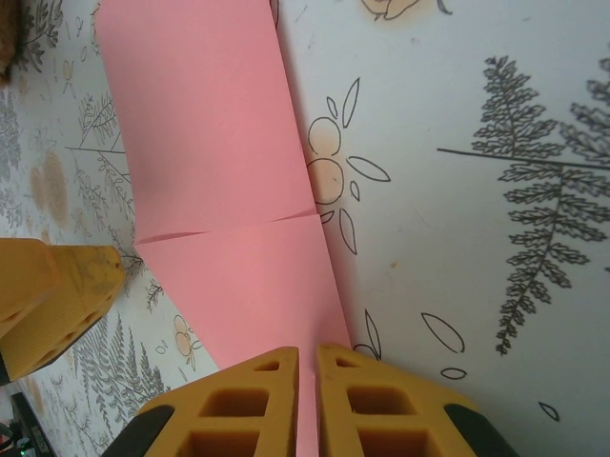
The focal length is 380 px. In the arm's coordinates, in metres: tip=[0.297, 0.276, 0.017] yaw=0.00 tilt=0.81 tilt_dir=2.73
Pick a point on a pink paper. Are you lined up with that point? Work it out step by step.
Pink paper: at (230, 237)
Going straight down, the gripper lands at: (318, 359)
Offset right in the picture: about -0.034 m
Offset up in the picture: about 0.028 m
Picture right, in the arm's axes = (cos(yaw), sin(yaw)) = (cos(0.00), sin(0.00)) = (1.000, 0.000)
Picture up, in the arm's axes = (-sin(yaw), cos(yaw)) = (0.000, 1.000)
Move = offset right * picture right + offset up * picture up = -0.034 * (1.000, 0.000) + 0.028 * (0.000, 1.000) = (-0.034, 0.028) m
New position = tip + move = (0.297, 0.276) + (-0.034, 0.028) = (0.263, 0.304) m
Length of the move = sqrt((-0.034)^2 + 0.028^2) = 0.044 m
Lined up (within 0.02 m)? 0.044 >= 0.02, so no
